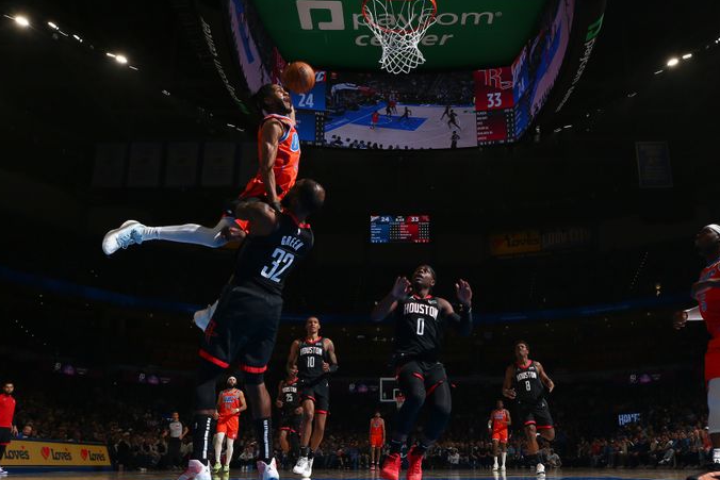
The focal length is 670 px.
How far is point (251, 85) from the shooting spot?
12.3 m

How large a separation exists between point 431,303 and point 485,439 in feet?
77.0

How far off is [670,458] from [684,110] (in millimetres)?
11350

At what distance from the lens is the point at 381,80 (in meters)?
15.1

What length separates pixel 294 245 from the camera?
5.14 metres

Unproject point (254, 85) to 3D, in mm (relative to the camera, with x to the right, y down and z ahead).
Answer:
(-1955, -2854, 12442)

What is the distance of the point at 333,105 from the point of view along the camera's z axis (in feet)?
48.1

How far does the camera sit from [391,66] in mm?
12984

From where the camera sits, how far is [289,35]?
13.5m

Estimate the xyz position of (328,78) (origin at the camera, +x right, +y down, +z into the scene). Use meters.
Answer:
(-0.69, -3.55, 14.72)

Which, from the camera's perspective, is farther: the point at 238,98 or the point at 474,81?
the point at 474,81

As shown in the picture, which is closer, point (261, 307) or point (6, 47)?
point (261, 307)

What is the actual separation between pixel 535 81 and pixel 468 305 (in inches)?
314

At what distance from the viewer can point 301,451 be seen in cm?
871

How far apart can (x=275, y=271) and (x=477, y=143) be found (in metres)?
10.4

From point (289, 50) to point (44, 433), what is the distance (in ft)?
46.7

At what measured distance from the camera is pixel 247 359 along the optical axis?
16.9 feet

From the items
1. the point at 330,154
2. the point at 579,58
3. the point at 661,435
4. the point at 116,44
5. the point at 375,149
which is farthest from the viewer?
the point at 330,154

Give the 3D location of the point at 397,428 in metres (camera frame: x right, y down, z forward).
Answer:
(0.37, 1.83, 6.56)

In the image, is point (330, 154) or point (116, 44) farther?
point (330, 154)

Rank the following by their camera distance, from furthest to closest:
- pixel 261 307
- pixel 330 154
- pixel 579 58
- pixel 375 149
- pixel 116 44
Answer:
pixel 330 154, pixel 116 44, pixel 375 149, pixel 579 58, pixel 261 307

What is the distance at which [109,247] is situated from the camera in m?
5.34

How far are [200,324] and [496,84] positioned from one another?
36.8ft
